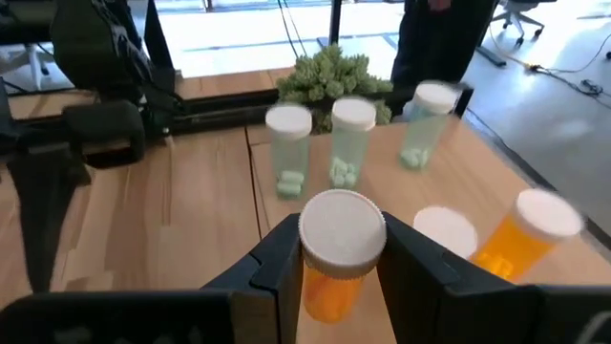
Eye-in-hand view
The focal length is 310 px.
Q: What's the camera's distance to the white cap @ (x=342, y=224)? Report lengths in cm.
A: 9.0 centimeters.
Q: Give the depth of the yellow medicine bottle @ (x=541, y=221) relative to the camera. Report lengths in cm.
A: 13.4 centimeters.
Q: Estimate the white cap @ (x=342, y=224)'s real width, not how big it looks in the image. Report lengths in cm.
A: 2.5 centimeters.
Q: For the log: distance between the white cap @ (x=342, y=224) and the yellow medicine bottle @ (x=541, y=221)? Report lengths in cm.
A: 10.2 centimeters.
